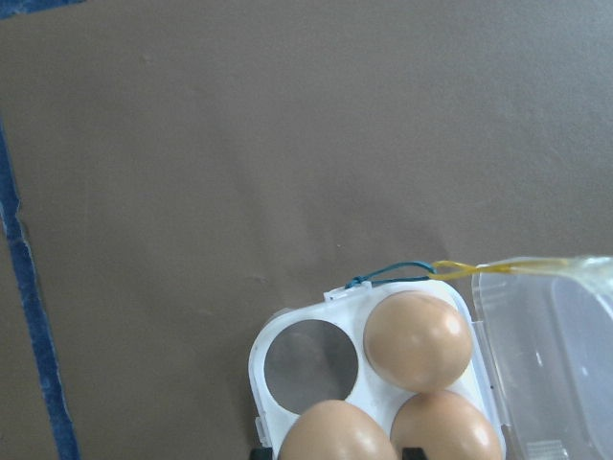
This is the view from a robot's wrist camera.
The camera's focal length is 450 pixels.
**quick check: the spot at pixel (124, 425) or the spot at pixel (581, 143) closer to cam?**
spot at pixel (124, 425)

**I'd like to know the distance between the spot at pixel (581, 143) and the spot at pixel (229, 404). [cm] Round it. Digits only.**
24

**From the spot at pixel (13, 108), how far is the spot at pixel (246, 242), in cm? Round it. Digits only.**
13

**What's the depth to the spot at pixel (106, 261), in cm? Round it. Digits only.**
22

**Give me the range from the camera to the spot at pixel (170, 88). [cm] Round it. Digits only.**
23

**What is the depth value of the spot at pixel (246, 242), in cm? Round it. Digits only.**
23

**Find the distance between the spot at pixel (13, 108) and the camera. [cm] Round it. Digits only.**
22

